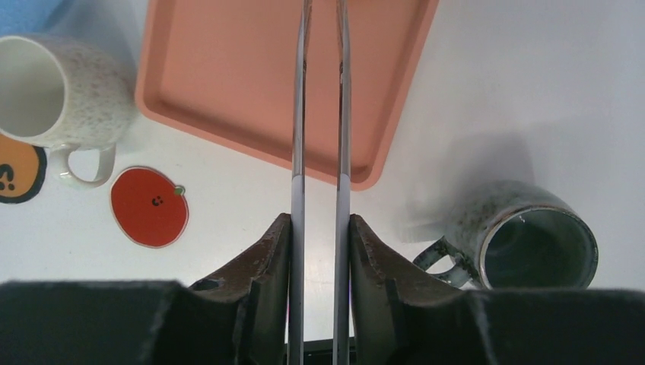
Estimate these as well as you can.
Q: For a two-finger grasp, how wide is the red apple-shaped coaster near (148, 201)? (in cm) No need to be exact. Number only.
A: 9
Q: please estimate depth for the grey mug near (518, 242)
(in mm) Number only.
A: 300
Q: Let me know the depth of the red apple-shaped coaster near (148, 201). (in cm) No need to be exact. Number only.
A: 34
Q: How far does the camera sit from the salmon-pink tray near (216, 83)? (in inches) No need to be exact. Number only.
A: 12
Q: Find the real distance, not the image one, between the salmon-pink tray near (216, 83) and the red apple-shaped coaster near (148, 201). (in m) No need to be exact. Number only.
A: 0.14
